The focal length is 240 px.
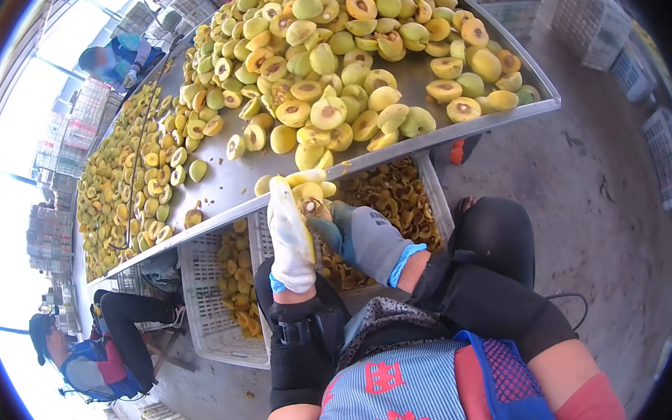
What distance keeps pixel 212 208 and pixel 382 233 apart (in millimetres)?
416

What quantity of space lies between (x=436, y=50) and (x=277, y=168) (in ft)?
1.36

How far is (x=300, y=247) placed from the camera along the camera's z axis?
27.7 centimetres

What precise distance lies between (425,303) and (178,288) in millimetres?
940

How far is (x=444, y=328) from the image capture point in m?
0.31

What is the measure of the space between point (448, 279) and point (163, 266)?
906 millimetres

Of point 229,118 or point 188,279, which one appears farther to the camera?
point 188,279

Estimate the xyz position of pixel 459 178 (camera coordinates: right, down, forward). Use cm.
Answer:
(41.6, -10.7, 72.0)

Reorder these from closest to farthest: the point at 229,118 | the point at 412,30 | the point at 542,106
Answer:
the point at 542,106 → the point at 412,30 → the point at 229,118

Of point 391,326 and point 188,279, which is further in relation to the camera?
point 188,279

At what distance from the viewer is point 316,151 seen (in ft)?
1.33

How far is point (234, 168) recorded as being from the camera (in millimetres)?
514

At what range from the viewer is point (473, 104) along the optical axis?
0.32 m

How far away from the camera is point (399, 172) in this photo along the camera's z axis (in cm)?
65.4

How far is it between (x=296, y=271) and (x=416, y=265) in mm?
146

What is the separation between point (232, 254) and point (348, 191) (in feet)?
1.64

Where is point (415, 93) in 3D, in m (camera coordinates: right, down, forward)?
(0.175, -0.255, 0.457)

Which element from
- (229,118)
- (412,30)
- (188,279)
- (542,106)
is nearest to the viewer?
(542,106)

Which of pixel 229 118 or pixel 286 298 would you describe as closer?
pixel 286 298

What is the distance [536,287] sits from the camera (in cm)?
55.8

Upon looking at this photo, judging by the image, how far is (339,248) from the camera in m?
0.30

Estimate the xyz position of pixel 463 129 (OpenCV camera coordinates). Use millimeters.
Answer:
(192, -123, 308)

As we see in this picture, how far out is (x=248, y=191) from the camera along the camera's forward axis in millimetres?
481
